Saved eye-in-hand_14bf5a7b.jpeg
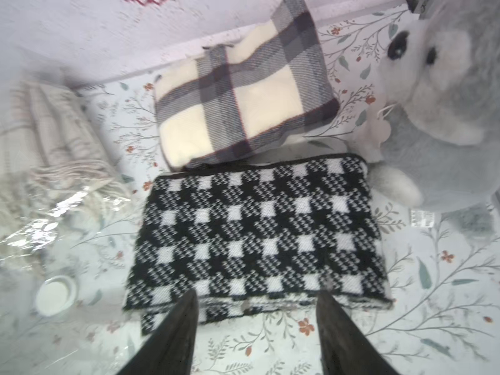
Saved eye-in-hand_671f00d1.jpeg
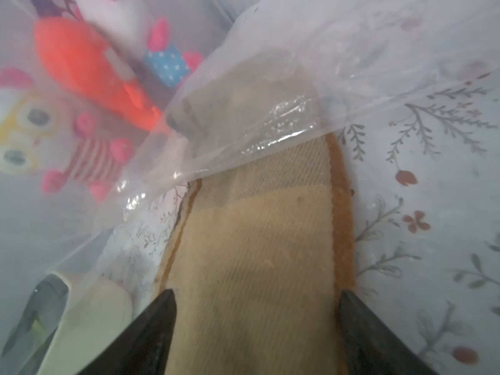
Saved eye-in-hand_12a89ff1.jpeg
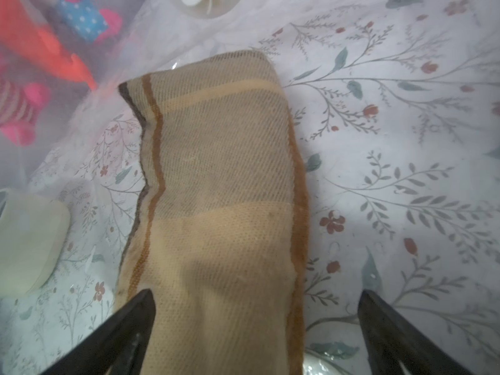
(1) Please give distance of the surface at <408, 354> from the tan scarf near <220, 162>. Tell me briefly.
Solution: It comes to 5.0 inches.
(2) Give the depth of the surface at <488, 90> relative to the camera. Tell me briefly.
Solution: About 5.5 inches.
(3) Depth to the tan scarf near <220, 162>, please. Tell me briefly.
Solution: About 5.9 inches.
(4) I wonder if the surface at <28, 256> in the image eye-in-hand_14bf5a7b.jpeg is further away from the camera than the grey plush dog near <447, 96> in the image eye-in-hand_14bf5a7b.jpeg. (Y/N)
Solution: Y
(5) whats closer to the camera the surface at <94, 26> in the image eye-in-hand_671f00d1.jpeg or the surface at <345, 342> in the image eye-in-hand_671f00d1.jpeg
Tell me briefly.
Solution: The surface at <345, 342> in the image eye-in-hand_671f00d1.jpeg, by the look of it.
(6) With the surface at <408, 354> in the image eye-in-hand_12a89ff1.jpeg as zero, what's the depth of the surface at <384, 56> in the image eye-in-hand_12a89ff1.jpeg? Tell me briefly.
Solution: It's 4.6 inches deeper.
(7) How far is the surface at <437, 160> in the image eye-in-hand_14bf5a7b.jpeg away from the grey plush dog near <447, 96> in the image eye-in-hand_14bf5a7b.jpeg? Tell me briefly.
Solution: About 3.3 inches.
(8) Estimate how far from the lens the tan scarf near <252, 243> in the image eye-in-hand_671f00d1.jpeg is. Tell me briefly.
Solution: I'd estimate 5.2 inches.
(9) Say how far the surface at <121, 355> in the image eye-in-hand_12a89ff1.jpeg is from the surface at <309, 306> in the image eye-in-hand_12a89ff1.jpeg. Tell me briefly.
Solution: Just about 4.5 inches.
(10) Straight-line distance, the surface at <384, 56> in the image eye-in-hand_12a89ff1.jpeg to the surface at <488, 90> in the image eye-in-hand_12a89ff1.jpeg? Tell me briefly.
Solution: Roughly 3.1 inches in a straight line.
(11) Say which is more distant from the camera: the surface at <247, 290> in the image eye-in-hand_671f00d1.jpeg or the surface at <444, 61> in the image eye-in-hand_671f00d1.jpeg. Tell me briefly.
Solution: I think the surface at <444, 61> in the image eye-in-hand_671f00d1.jpeg.
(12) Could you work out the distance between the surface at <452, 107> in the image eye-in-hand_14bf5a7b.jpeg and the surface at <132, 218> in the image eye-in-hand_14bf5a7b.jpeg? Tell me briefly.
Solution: About 16.4 inches, straight-line.
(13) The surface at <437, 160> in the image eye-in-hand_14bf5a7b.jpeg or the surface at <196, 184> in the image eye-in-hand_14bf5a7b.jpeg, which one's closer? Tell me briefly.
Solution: That would be the surface at <437, 160> in the image eye-in-hand_14bf5a7b.jpeg.
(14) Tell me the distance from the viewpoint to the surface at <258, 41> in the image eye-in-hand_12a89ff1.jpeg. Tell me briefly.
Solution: I'd estimate 11.1 inches.
